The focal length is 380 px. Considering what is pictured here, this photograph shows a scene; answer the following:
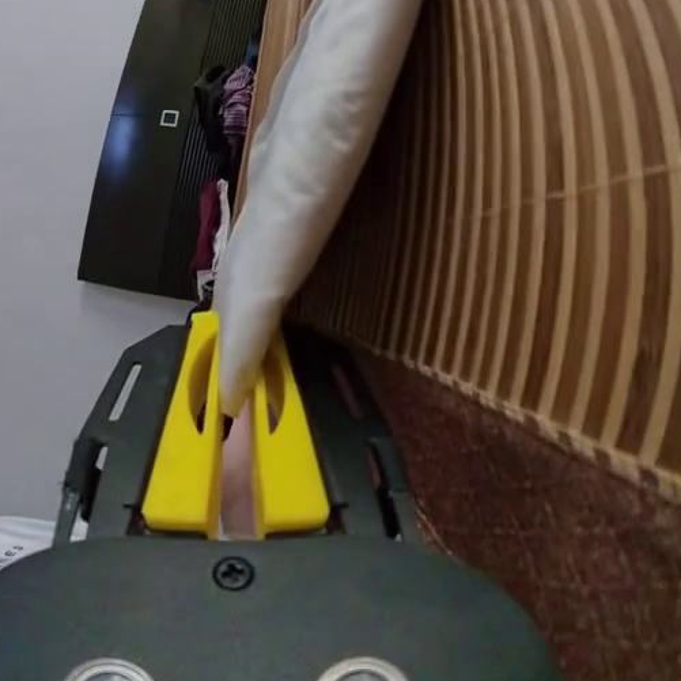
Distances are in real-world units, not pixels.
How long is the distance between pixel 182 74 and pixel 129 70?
0.258 metres

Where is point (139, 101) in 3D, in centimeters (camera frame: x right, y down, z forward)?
(-84.6, -104.3, 128.6)

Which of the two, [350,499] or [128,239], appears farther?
[128,239]

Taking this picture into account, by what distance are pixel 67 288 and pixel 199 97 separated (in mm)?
1032

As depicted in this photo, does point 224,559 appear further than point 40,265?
No

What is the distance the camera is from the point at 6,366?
138.0 centimetres

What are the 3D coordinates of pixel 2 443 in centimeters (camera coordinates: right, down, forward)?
(-169.7, 64.4, 145.6)

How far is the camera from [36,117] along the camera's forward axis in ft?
3.767

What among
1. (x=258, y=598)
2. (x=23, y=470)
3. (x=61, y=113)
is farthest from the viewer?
(x=23, y=470)

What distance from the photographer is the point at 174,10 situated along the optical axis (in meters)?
1.222

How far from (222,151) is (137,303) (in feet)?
2.539

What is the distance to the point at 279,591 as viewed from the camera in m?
0.045

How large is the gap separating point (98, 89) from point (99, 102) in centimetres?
7.3

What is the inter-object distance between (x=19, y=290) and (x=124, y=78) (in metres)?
1.122

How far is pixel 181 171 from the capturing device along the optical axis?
55.89 inches

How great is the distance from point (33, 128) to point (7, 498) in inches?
79.31

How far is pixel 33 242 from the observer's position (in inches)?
50.83

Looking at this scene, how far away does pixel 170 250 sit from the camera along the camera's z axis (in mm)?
1491

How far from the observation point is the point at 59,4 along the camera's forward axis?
3.353ft

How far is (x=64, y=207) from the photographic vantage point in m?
1.302

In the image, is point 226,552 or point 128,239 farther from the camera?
point 128,239

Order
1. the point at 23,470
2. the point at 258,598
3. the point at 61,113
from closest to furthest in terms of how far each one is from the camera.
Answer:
the point at 258,598 → the point at 61,113 → the point at 23,470

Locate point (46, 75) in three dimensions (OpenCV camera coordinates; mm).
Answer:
(-1311, -1210, 1111)
